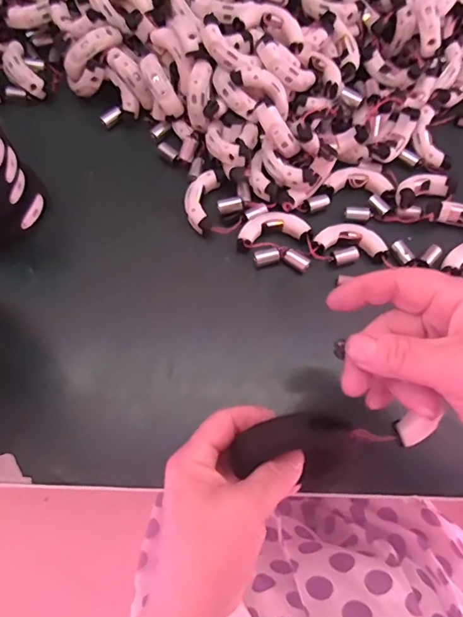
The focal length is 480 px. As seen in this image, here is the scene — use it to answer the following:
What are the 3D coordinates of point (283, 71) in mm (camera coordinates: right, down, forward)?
(41, -188, 378)

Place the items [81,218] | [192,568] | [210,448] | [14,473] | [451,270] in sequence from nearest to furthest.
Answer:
1. [192,568]
2. [210,448]
3. [14,473]
4. [451,270]
5. [81,218]

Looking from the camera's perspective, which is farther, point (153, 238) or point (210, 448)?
point (153, 238)

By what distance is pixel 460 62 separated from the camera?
0.422 meters

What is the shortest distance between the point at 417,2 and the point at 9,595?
1.295 m

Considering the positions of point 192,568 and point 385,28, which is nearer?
point 192,568

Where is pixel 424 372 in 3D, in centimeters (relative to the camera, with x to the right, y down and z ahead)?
(8.8, 2.9, 21.8)

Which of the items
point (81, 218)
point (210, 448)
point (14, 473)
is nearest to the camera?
point (210, 448)

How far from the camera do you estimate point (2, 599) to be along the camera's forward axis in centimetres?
106.1

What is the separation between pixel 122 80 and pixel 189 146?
84 mm

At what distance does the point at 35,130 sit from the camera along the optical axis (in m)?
0.416

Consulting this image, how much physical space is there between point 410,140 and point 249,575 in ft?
1.170

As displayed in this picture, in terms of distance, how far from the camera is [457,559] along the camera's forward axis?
44.8 centimetres

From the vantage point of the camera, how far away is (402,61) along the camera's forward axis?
448 millimetres

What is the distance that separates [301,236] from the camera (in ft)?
1.241

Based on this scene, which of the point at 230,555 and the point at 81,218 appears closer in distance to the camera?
the point at 230,555

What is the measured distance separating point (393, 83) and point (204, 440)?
35.5cm

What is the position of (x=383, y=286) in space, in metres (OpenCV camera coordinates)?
(0.079, -0.011, 0.249)

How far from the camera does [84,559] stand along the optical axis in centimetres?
112.4

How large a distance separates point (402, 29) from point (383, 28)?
0.057 ft

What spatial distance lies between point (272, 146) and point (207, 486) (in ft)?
0.864

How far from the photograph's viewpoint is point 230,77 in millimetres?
378

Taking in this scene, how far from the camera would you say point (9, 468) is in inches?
12.60
